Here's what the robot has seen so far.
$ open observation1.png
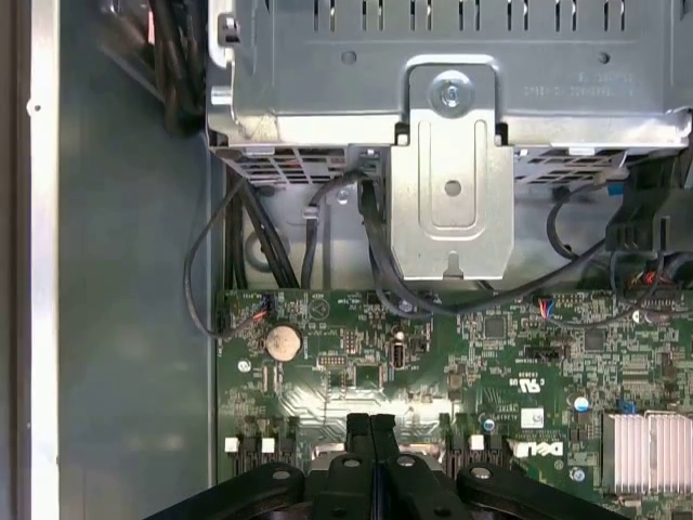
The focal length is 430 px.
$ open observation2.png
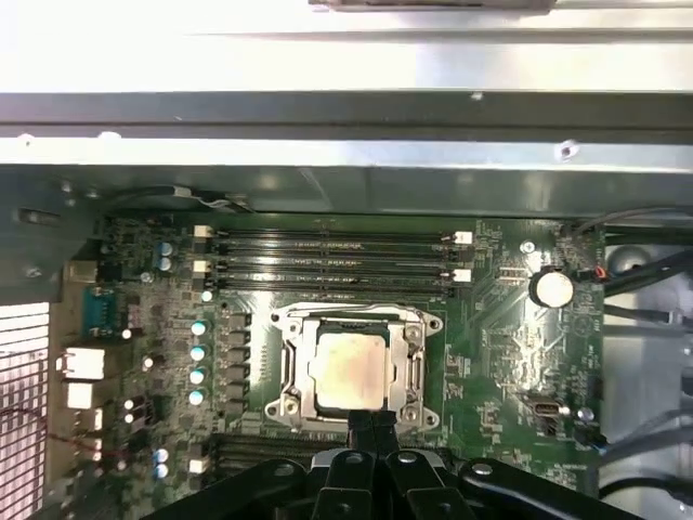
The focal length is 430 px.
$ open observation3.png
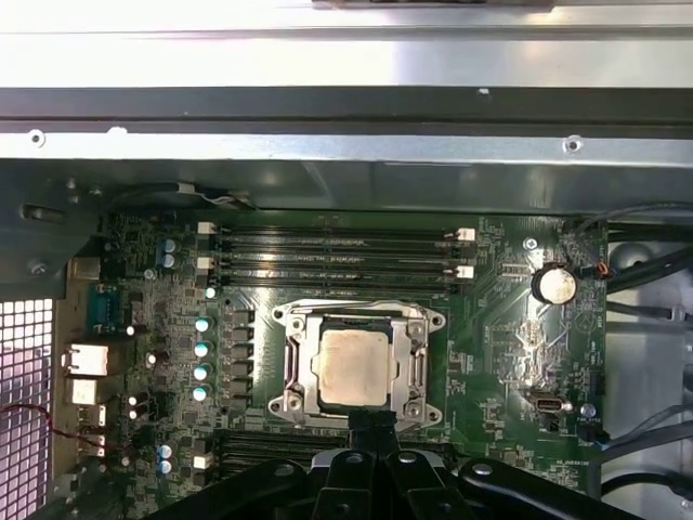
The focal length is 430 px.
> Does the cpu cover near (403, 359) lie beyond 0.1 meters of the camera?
Yep
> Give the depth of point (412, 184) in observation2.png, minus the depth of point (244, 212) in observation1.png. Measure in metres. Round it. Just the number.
-0.09
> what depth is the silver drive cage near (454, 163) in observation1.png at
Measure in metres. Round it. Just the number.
0.17
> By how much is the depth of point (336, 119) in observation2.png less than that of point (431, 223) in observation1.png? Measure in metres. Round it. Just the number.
0.06
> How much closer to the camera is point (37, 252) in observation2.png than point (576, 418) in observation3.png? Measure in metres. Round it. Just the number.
0.05
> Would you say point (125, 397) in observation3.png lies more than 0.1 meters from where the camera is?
Yep
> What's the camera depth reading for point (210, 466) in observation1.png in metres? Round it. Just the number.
0.25
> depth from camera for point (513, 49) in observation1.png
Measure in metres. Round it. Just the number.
0.17
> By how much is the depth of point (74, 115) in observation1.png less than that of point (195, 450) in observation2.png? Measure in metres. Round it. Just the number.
0.12
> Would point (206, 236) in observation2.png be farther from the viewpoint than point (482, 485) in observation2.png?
Yep
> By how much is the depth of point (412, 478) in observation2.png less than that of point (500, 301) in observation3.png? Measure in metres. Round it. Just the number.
0.15
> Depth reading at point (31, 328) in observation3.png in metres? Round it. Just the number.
0.22
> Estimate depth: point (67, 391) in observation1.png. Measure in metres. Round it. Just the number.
0.12
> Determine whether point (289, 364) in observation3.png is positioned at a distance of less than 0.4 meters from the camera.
Yep
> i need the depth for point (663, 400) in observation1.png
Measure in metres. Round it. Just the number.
0.25
